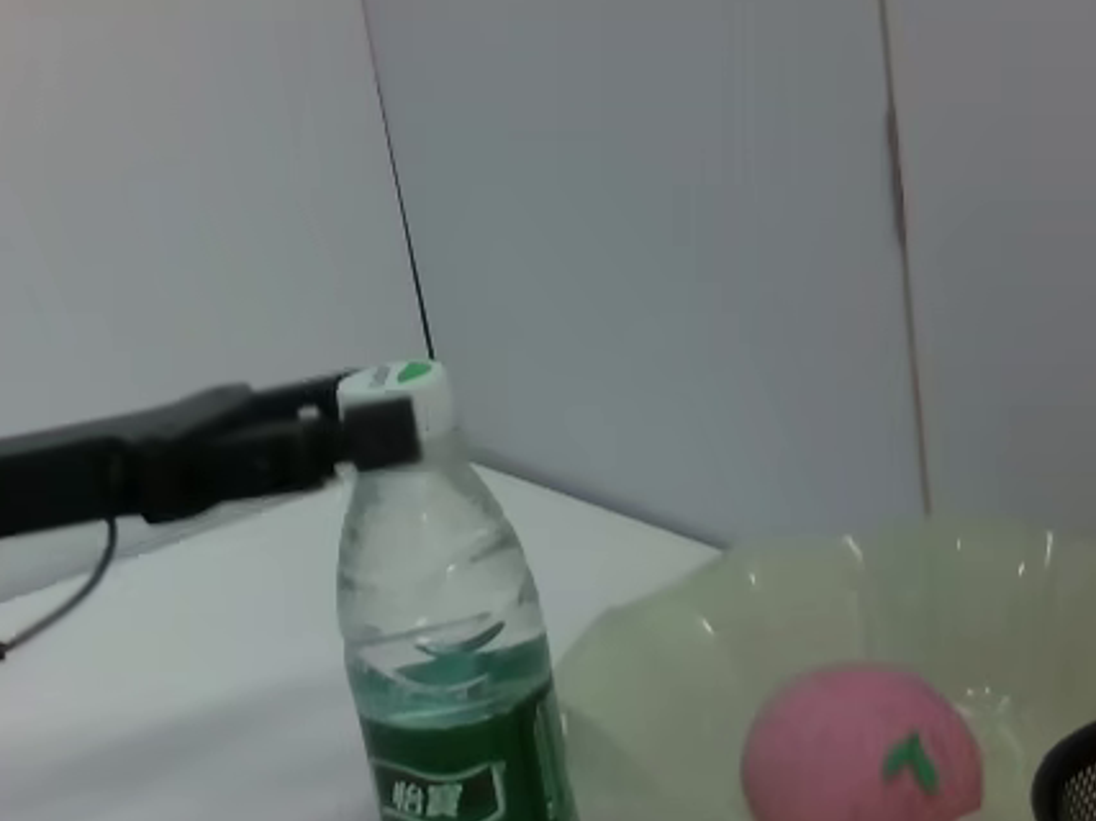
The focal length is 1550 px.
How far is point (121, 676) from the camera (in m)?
0.724
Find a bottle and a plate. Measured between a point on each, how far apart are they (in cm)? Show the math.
Bottle: pixel (458, 704), depth ≈ 43.2 cm
Plate: pixel (678, 655), depth ≈ 54.2 cm
Gap in the image plane ≈ 8.4 cm
Depth gap = 54.2 − 43.2 = 11.0 cm
Distance = √(gap in the image plane² + depth gap²) = √(8.4² + 11.0²) = 13.8 cm
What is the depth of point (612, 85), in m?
0.692
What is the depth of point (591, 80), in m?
0.705
